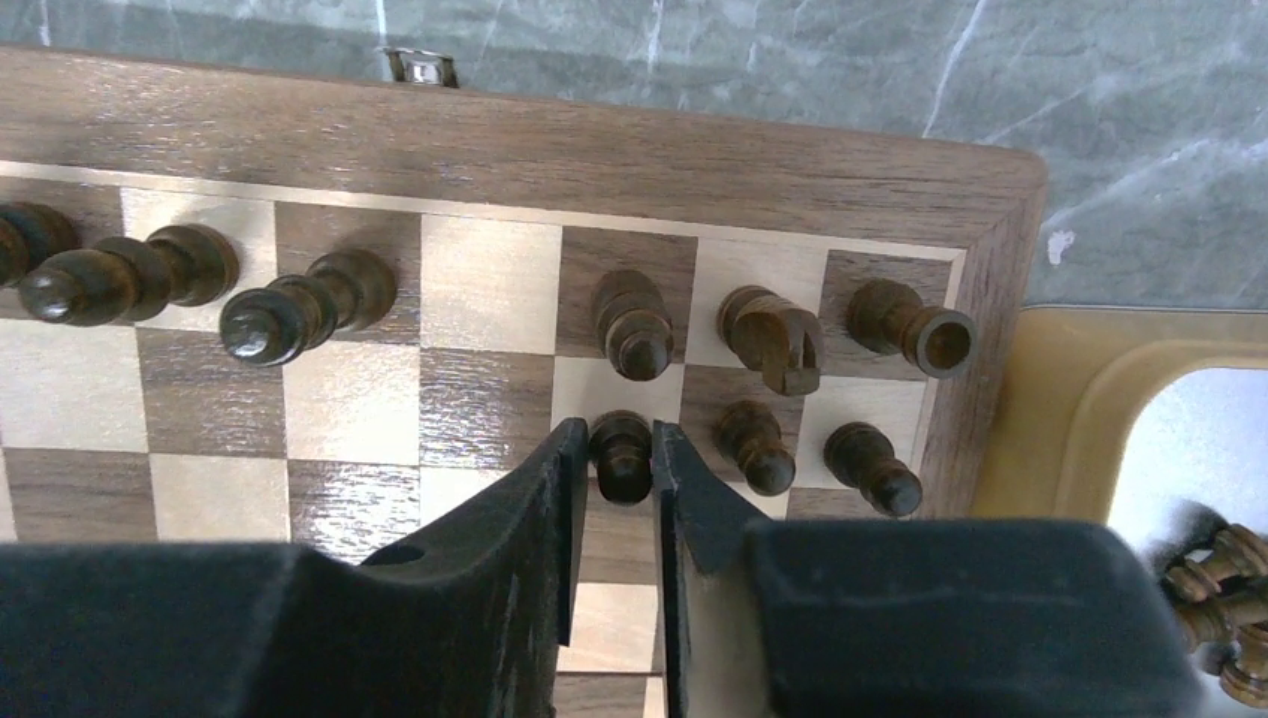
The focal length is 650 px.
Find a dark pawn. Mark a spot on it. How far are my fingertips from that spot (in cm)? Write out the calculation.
Where the fingertips would meet: at (620, 437), depth ≈ 14.9 cm
Dark pawn: at (283, 317), depth ≈ 10.0 cm
Forward = object depth - fingertip depth = 10.0 - 14.9 = -4.9 cm
Right of the fingertips ≈ -5.0 cm
Down from the fingertips ≈ -2.5 cm
Distance = √(forward² + right² + down²) = √((-4.9)² + (-5.0)² + (-2.5)²) = 7.4 cm
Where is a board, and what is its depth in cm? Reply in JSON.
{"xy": [513, 195], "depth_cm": 14.1}
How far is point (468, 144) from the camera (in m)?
0.138
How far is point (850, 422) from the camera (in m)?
0.162
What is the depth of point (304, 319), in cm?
10.3
